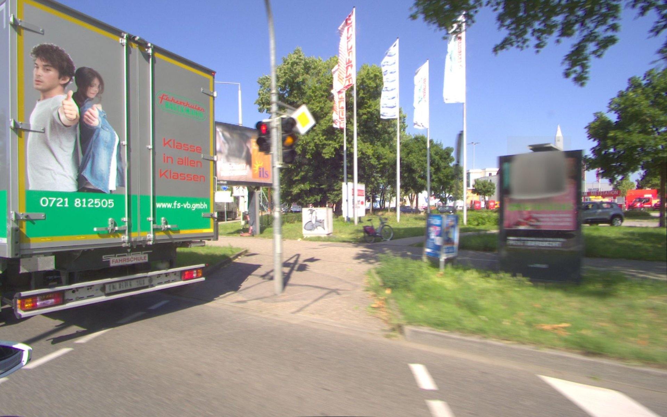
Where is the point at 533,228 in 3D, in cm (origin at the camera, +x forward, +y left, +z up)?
(655, -384, -24)

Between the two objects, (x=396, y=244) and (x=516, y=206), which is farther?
(x=396, y=244)

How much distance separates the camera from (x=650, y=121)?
17.4 meters

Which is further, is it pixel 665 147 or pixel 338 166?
pixel 338 166

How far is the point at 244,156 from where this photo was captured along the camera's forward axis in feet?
56.3

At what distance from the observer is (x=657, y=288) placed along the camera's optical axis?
202 inches

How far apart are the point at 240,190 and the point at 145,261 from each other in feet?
73.2

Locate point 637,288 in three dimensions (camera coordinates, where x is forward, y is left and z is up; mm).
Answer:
(5128, -4566, -1064)

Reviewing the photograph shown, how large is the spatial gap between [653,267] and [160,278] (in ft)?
35.7

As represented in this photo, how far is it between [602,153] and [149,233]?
786 inches

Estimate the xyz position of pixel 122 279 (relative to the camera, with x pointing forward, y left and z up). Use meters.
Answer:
(6.38, 3.96, -1.17)

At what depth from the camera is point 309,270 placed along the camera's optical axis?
8.31m

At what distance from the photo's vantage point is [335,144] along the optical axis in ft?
132

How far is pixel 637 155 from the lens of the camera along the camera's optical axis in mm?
15201

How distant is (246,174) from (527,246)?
45.0 ft

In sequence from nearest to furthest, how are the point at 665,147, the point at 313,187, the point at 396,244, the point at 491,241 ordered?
1. the point at 491,241
2. the point at 396,244
3. the point at 665,147
4. the point at 313,187

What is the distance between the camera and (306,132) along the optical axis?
6550 millimetres

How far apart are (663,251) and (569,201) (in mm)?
6094

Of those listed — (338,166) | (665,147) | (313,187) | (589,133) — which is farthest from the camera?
(313,187)

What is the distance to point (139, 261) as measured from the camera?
4439 mm

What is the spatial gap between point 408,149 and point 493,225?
21.3 metres

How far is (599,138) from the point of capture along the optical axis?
1668 cm

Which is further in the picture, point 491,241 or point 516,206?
point 491,241
